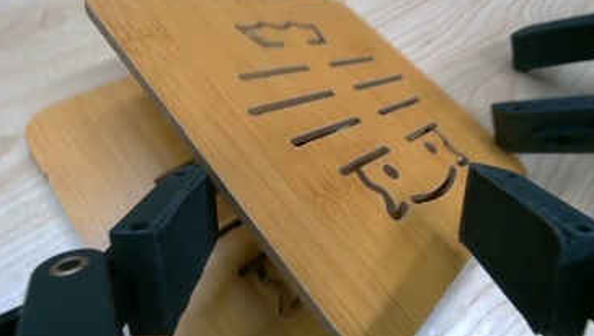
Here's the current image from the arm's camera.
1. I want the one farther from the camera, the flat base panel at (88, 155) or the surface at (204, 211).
It would be the flat base panel at (88, 155).
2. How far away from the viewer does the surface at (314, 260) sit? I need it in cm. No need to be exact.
It's about 8cm away.
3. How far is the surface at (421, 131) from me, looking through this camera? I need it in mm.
Maybe 145mm.
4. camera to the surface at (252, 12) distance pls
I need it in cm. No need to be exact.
Somewhere near 15cm.
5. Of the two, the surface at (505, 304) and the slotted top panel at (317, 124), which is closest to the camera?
The closer one is the slotted top panel at (317, 124).
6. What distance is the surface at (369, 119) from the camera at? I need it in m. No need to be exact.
Looks like 0.13m.
